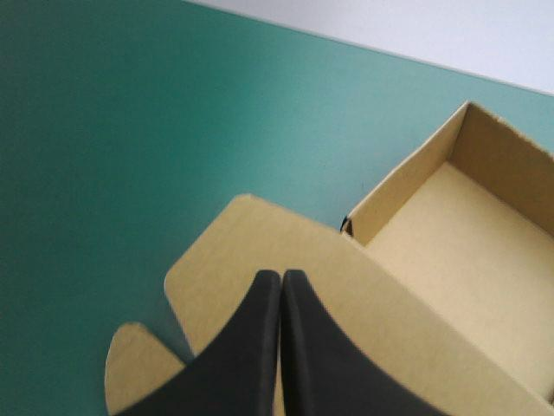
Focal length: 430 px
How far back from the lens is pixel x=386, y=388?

About 6.7 cm.

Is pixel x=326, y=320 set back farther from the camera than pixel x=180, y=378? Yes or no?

Yes.

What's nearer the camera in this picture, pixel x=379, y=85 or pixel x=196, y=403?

Pixel x=196, y=403.

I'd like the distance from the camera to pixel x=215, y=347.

About 7.9 cm.

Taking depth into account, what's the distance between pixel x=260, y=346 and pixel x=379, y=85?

About 42.5 cm.

